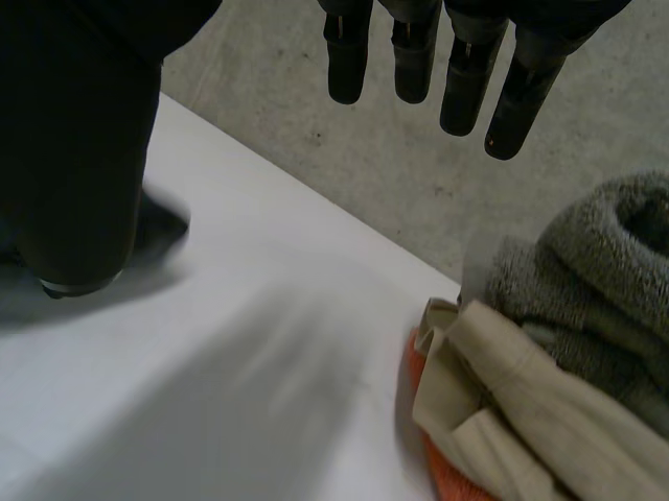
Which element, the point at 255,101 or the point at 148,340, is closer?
the point at 148,340

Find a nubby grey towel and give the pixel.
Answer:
[617, 252]

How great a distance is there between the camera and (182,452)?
0.585 feet

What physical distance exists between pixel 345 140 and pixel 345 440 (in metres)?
0.484

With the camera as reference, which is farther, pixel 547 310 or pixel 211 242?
pixel 211 242

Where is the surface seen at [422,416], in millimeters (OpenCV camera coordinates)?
(52, 97, 233)

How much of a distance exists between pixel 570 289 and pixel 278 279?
219mm

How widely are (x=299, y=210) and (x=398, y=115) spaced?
213mm

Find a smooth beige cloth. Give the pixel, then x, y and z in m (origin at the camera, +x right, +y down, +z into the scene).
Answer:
(523, 406), at (0.094, 0.078, 0.199)

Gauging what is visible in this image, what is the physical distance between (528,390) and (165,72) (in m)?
0.692

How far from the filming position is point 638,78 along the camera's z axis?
52.5cm

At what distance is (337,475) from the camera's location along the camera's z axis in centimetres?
21.2

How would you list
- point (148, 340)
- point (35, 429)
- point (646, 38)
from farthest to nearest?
point (646, 38) → point (148, 340) → point (35, 429)

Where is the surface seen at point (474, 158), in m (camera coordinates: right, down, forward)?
(0.208, -0.129, 0.597)

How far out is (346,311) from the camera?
366 mm

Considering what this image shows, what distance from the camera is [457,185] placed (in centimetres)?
61.3

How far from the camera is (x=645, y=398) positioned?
0.633ft

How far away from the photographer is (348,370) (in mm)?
294

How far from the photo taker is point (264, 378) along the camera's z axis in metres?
0.243
